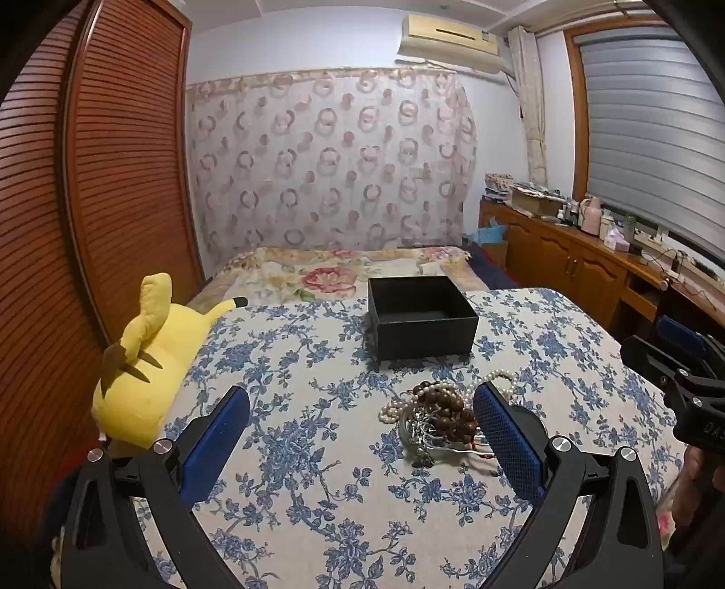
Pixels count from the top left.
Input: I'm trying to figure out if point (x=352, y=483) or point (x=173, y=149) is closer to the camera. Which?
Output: point (x=352, y=483)
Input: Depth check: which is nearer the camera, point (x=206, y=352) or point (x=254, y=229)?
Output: point (x=206, y=352)
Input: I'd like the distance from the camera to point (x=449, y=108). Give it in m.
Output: 1.75m
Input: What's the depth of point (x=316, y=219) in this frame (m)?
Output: 2.10m
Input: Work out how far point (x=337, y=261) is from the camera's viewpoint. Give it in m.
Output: 1.44m
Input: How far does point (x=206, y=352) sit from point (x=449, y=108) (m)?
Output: 2.37m
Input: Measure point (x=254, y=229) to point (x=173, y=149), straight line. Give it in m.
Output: 1.19m
